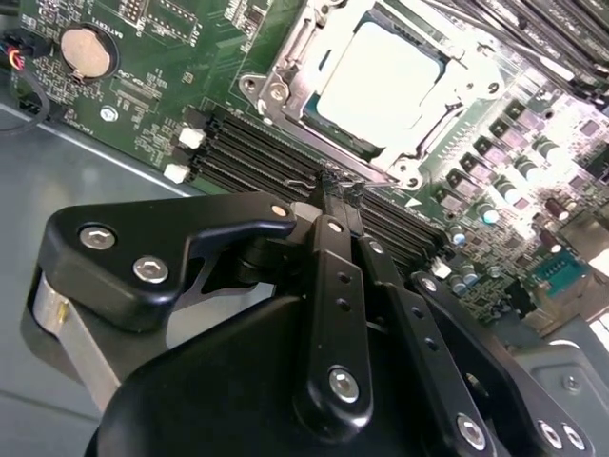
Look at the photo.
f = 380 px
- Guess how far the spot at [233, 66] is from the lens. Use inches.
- roughly 6.5 inches
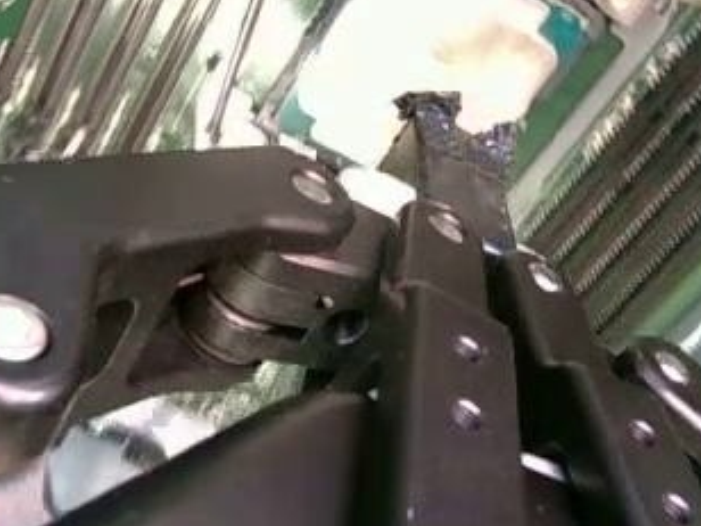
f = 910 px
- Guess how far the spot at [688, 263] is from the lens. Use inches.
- roughly 8.4 inches
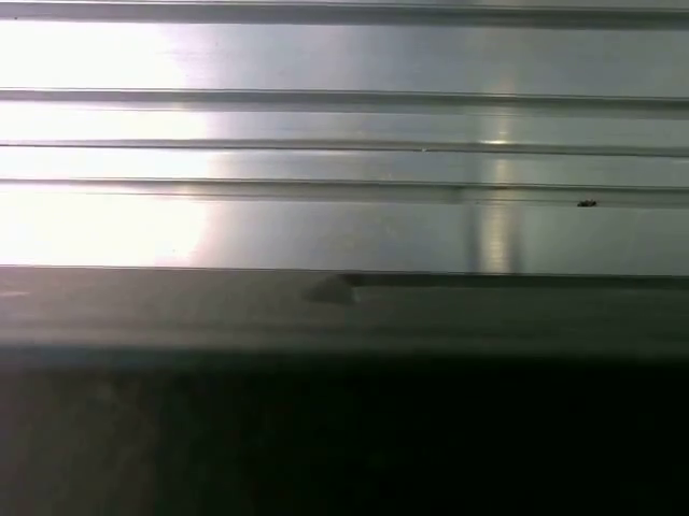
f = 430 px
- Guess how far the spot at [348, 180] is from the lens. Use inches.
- roughly 7.9 inches
